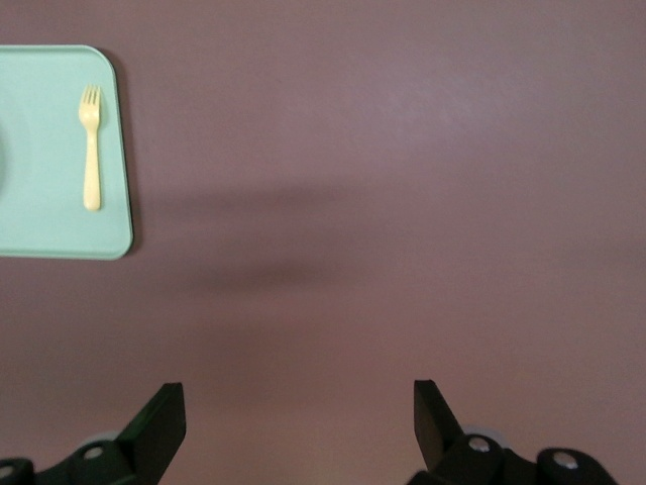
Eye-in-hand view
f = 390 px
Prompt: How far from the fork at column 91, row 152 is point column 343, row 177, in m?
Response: Around 0.33 metres, point to point.

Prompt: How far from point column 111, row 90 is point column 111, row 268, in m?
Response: Around 0.24 metres, point to point.

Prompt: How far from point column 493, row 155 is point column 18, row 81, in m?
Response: Around 0.59 metres, point to point.

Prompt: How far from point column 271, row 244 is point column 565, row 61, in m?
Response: Around 0.41 metres, point to point.

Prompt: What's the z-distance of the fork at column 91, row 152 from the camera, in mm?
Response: That's 498 millimetres.

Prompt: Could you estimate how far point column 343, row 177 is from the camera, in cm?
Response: Somewhere near 49 centimetres.

